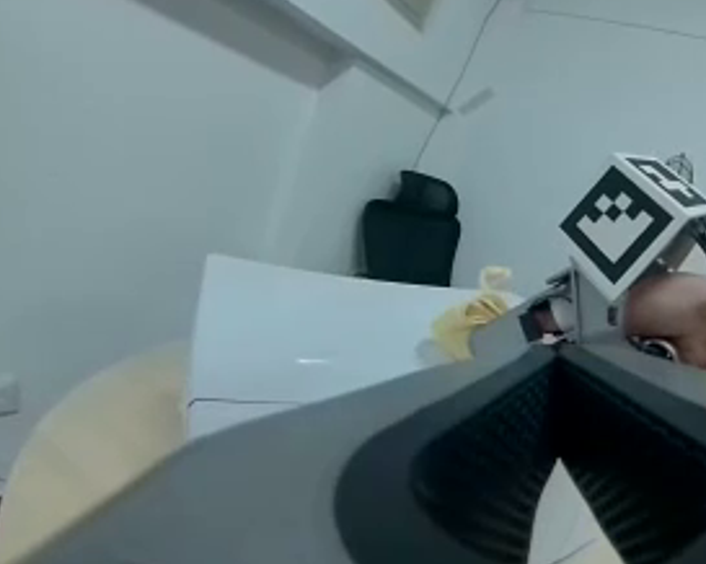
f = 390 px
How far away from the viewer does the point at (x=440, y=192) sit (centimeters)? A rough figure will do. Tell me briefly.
167 centimetres.
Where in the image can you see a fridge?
I don't see the fridge anywhere in the frame.
